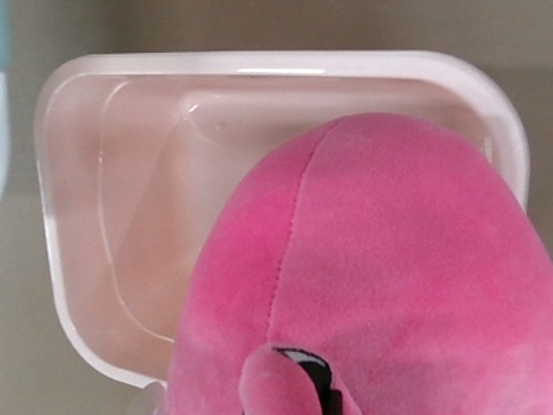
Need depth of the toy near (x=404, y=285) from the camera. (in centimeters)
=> 17.2 centimeters.
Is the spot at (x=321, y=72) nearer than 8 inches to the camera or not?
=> Nope.
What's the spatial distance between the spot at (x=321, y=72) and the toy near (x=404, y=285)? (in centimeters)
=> 16.7 centimeters.
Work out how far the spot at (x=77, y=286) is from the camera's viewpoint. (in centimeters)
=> 45.0 centimeters.
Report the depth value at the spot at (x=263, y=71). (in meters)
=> 0.333 meters.
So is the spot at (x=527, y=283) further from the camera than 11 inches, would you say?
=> Nope.
